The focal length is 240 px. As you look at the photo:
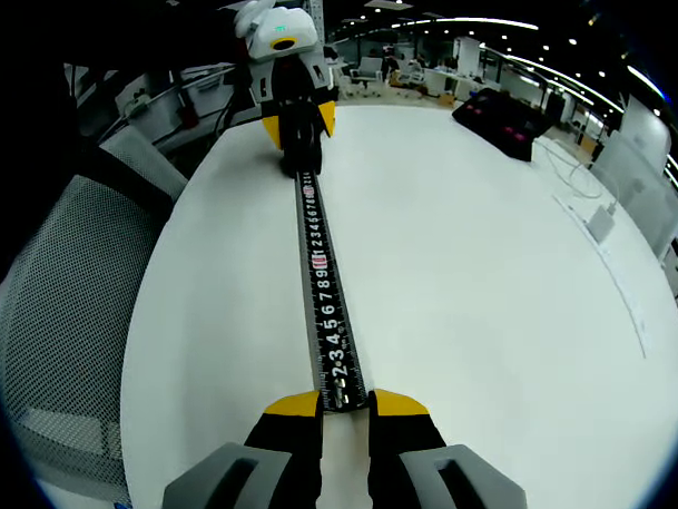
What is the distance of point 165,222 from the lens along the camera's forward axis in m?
0.254

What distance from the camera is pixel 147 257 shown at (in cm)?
21.5

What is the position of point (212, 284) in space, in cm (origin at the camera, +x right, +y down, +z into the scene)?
(-10.9, 2.4, 18.0)

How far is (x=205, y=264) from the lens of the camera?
197mm

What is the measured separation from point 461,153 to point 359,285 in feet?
0.968

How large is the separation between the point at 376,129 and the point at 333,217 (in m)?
0.255

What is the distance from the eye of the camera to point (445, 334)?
0.459ft

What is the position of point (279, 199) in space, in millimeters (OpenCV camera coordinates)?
(-65, -61, 252)

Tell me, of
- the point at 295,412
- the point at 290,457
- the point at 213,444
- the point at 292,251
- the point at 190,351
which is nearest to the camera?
the point at 290,457

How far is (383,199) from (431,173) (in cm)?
9.2

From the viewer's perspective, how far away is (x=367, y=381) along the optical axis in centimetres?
12.5

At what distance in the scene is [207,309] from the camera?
0.165 m

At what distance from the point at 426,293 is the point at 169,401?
20.8 cm

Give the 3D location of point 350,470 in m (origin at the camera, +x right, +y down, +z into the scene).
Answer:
(0.005, 0.118, 0.089)

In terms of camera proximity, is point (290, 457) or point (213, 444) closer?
point (290, 457)

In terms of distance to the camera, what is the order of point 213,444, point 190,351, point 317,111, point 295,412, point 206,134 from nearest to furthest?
point 295,412
point 213,444
point 190,351
point 317,111
point 206,134

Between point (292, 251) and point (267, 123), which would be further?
point (267, 123)

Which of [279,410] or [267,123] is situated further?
[267,123]

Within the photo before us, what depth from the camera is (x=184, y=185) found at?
326 millimetres

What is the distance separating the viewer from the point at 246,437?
0.103 meters

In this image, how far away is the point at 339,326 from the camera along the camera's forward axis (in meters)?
0.142

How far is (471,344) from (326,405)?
0.103 meters

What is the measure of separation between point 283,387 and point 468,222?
216 millimetres
